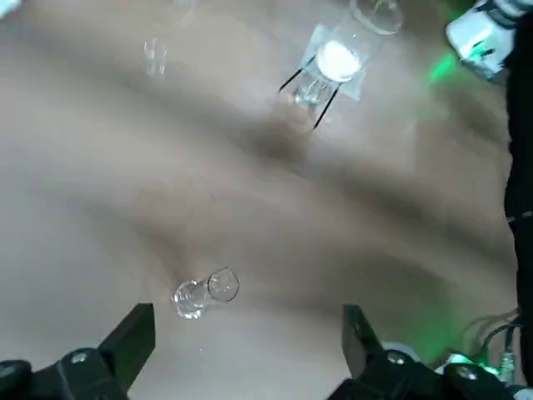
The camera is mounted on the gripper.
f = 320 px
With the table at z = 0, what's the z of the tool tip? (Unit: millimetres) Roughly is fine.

382 mm

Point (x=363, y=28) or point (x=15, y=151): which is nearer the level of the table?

point (x=15, y=151)

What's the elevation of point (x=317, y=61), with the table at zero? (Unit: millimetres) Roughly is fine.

124 mm

